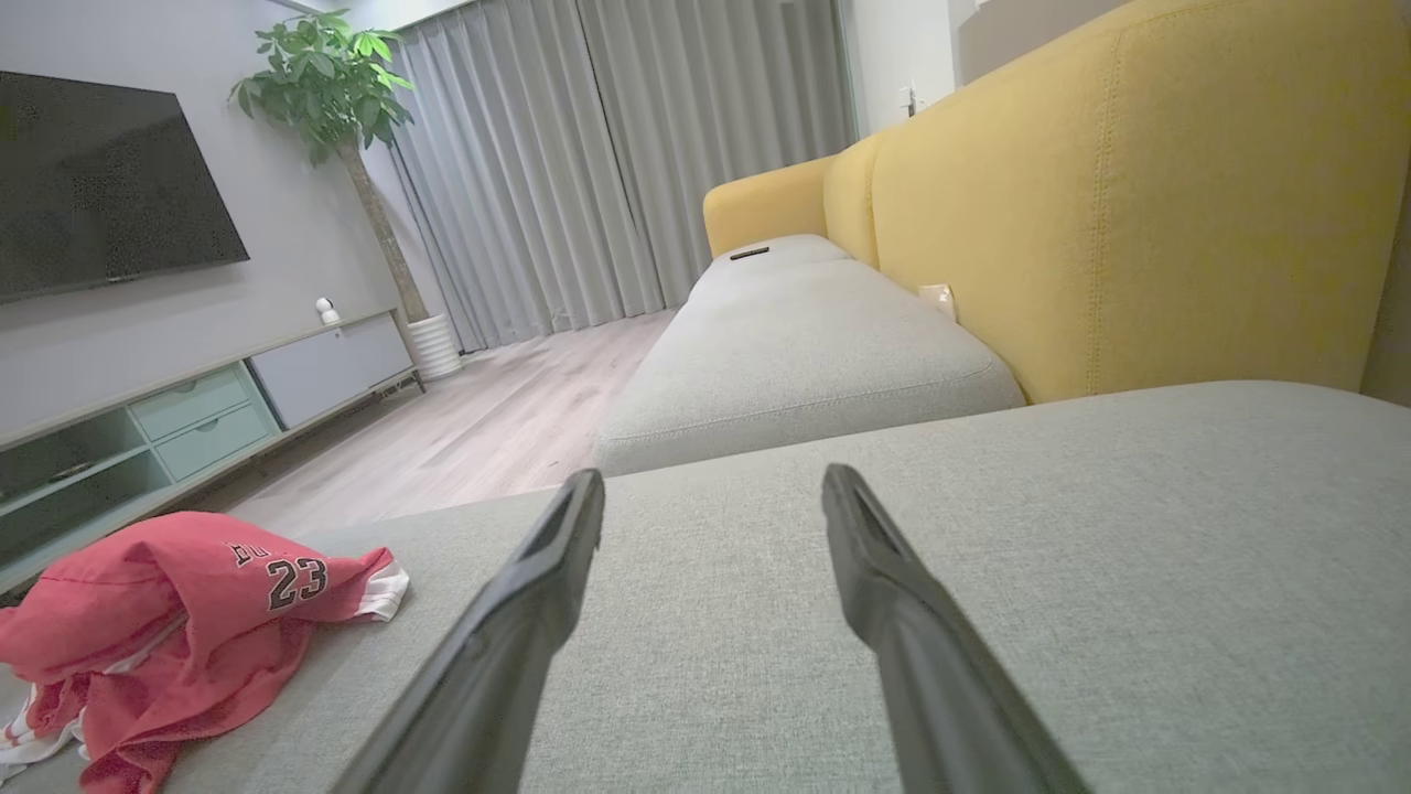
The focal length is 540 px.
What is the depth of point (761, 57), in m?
3.25
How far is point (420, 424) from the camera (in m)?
2.45
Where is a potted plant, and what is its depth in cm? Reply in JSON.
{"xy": [330, 87], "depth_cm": 274.4}
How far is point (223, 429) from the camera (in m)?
1.96
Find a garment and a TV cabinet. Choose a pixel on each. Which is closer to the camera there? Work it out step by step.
Garment: pixel (167, 617), depth ~ 28.8 cm
TV cabinet: pixel (189, 407), depth ~ 185.1 cm
Compare the depths: 28.8 < 185.1
Answer: garment
